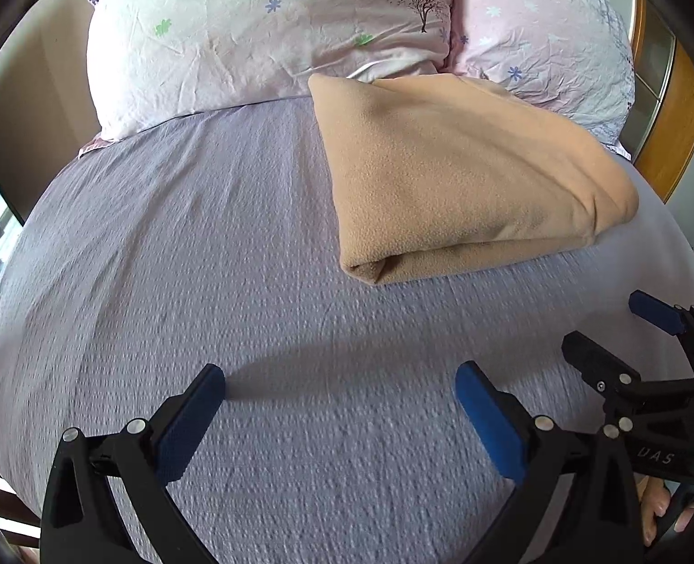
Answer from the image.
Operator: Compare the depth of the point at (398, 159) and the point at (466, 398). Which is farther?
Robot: The point at (398, 159)
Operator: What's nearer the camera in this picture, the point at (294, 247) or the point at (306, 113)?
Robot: The point at (294, 247)
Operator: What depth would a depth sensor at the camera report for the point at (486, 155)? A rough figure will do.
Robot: 12 centimeters
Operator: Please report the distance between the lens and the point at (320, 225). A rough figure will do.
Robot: 16 centimeters
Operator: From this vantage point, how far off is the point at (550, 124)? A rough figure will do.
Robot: 15 centimeters
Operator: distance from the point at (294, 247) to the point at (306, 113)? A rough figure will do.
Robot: 19 centimeters
